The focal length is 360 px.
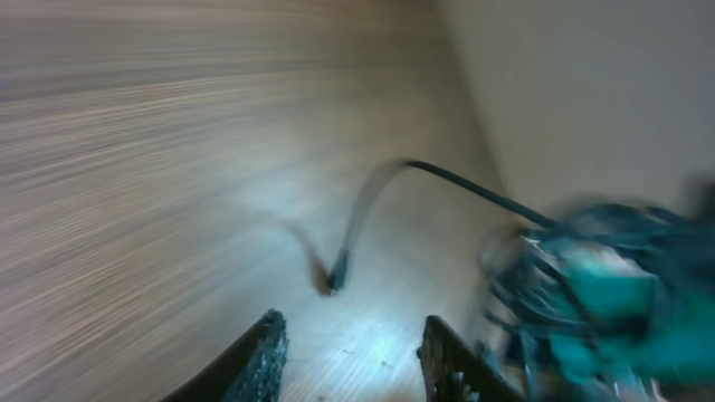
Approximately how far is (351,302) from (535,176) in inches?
24.95

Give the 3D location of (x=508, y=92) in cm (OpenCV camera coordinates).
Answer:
(33.6, -24.6, 80.4)

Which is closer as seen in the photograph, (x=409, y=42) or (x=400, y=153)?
(x=400, y=153)

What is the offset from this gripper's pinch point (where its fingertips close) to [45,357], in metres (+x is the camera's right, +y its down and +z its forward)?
(-0.180, 0.056, 0.112)

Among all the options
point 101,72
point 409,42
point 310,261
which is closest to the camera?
point 101,72

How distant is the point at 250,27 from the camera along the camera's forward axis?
38.0 centimetres

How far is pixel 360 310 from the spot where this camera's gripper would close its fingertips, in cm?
33.1

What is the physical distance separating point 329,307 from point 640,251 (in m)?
0.272

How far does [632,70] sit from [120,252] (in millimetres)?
860

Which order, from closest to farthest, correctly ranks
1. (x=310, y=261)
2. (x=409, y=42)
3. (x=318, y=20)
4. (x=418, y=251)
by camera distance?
(x=310, y=261), (x=318, y=20), (x=418, y=251), (x=409, y=42)

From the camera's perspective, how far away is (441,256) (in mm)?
585

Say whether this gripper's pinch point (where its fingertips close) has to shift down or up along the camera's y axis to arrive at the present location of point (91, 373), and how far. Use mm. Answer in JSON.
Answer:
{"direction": "down", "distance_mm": 72}

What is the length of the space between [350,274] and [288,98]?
0.684ft

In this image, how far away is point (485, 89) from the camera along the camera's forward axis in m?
0.828

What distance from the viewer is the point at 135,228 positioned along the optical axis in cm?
25.7

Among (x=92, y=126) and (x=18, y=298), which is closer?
(x=18, y=298)

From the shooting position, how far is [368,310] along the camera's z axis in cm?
42.4

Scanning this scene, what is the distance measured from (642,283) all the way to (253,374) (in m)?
0.234

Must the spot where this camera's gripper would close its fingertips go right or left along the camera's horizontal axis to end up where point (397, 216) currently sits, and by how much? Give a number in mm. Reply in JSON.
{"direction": "right", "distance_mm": 56}

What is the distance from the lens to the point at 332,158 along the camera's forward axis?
435mm

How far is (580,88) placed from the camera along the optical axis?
2.407 feet

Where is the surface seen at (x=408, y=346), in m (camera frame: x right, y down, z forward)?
(0.065, 0.187, 0.467)

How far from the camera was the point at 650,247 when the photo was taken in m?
0.210

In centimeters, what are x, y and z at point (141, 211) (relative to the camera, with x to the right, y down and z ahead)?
(-15.8, 0.7, 26.2)

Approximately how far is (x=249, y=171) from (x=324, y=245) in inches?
4.43

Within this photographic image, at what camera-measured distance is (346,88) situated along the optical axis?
1.596 ft
